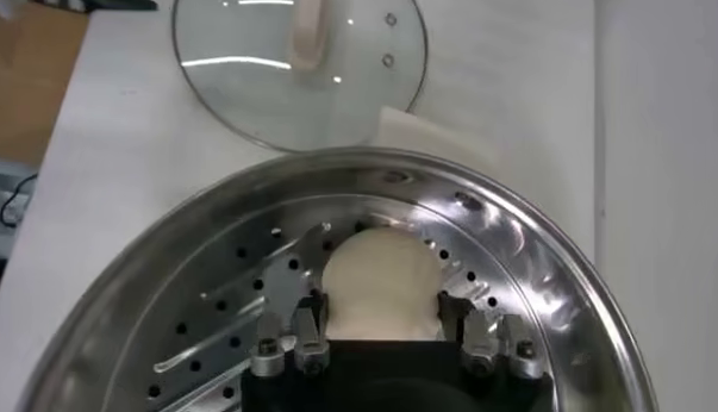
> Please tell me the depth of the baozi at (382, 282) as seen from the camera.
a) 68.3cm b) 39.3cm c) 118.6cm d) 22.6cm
d
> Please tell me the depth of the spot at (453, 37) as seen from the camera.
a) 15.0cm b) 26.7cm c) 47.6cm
c
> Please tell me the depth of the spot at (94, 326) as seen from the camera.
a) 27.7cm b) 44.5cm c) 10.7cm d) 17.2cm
d
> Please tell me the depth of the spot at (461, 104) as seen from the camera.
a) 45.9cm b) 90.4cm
a
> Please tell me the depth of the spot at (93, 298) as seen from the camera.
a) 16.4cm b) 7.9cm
a
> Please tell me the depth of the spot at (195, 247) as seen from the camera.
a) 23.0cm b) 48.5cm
a
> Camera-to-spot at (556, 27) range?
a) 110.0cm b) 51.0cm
b
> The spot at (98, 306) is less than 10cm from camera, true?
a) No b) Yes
a
